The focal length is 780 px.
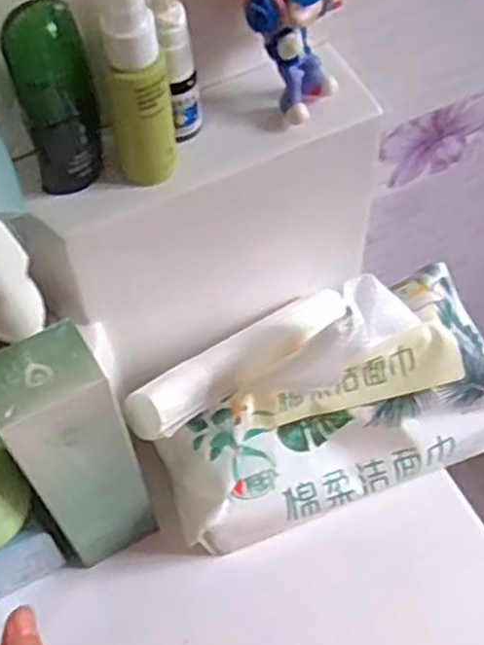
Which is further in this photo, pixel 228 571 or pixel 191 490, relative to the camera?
pixel 228 571

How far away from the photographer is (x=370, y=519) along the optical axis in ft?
1.703

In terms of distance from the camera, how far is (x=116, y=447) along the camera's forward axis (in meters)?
0.391

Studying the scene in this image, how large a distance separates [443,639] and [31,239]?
1.156ft

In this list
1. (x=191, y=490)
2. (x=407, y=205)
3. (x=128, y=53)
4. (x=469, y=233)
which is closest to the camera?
(x=128, y=53)

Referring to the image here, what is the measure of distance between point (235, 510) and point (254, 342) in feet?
0.327

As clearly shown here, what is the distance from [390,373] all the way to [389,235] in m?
0.222

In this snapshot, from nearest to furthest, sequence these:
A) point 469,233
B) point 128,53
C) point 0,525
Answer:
point 128,53 < point 0,525 < point 469,233

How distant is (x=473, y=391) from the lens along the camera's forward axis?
462 mm

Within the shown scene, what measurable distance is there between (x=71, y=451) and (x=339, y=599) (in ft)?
0.771

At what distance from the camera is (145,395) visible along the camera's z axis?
421mm

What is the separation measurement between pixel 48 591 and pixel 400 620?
0.232 m

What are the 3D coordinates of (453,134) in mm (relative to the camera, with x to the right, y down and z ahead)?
(156, -137, 604)

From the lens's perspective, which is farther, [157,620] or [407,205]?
[407,205]

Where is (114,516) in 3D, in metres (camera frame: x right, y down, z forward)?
(-0.075, 0.114, 0.445)

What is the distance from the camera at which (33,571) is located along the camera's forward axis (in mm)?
472

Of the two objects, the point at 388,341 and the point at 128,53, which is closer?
the point at 128,53

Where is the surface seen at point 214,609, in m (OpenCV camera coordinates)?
(-0.018, 0.194, 0.508)

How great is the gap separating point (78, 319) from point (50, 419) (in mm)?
94

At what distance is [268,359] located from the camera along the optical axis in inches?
18.02

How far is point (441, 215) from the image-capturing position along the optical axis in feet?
2.255

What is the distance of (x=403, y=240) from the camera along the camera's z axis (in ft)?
2.223

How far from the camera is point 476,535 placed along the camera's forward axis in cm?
50.3
